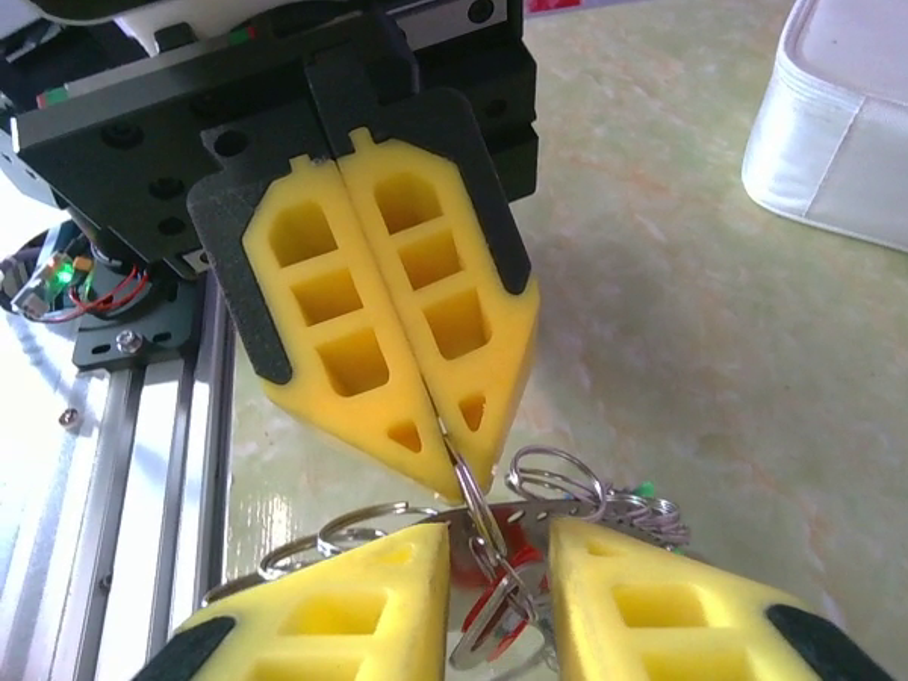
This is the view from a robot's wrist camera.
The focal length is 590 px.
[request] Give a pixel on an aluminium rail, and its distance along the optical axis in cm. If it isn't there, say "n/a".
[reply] (136,454), 31 cm
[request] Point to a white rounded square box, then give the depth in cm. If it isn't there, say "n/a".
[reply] (886,121), 31 cm
